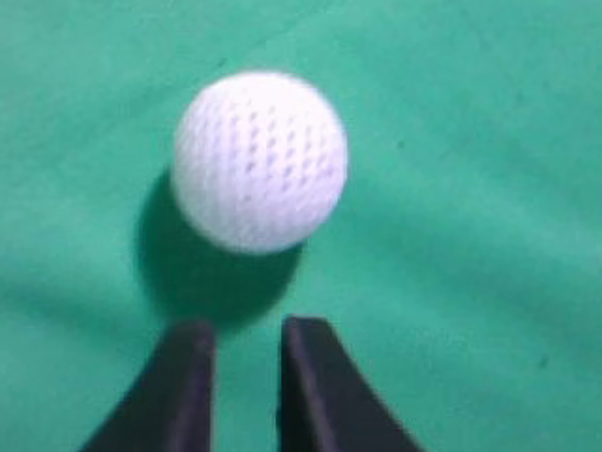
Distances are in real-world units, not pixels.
The distance from the spot at (411,430) to the spot at (199,428) is 153 millimeters.
The photo places the spot at (199,428) at a depth of 92 millimeters.
In camera coordinates, the spot at (59,64) has a depth of 229 millimeters.
The estimated depth of the spot at (443,400) from the camera is 239 millimeters.
The distance between the lens and the spot at (411,430) is 237 millimeters.
The z-distance from the camera to the spot at (505,107) is 246 millimeters.
The spot at (527,424) has a depth from the camera of 242 millimeters.
